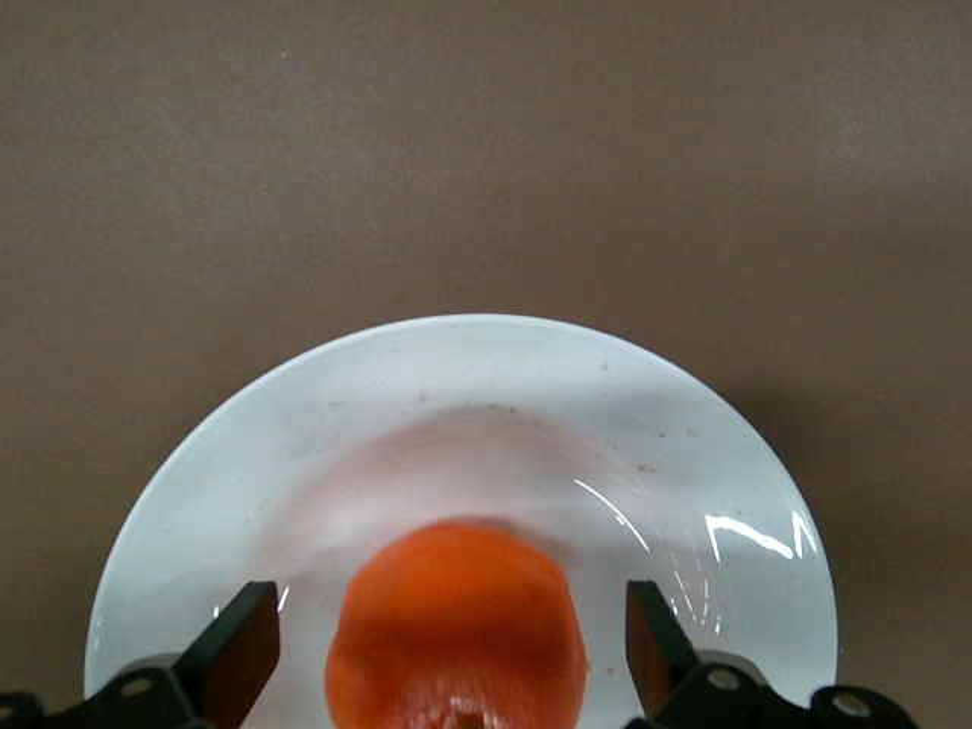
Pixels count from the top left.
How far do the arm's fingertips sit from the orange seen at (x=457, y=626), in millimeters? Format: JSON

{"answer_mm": 10}

